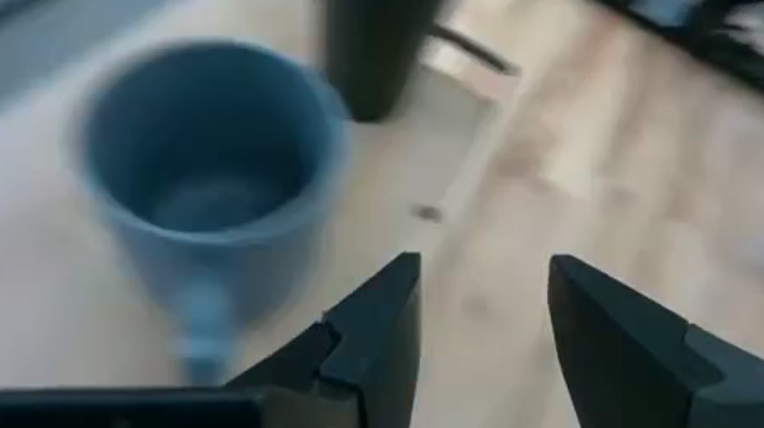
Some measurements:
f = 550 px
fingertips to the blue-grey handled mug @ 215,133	15.4 cm
